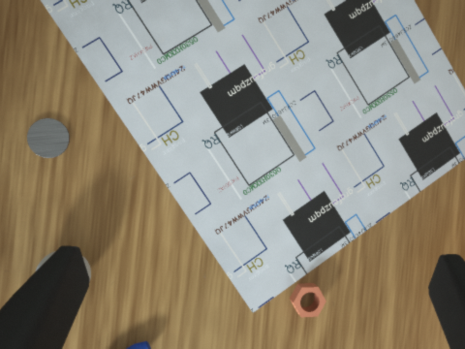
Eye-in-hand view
How far are the tips of the gripper jaws from the coin at x=47, y=138? Tell me briefly.
approx 7.6 in
Is the sheet of paper at x=278, y=117 on the left or right of the gripper as seen in the photo? Tell me briefly.
Right, that's it.
Do you need to move left to be aligned with the nut at x=316, y=303? Return a boolean.
False
How far ahead along the tool axis is the sheet of paper at x=278, y=117 from the TCP? Tell me briefly.
About 6.8 in, forward only.
How should I move, left or right, to get my gripper in line with the point at x=229, y=128? Tell me briefly.
It's left for the point at x=229, y=128.
How far in front of the end effector tip, along its axis, is the nut at x=316, y=303? Tell me briefly.
Around 4.0 in forward.
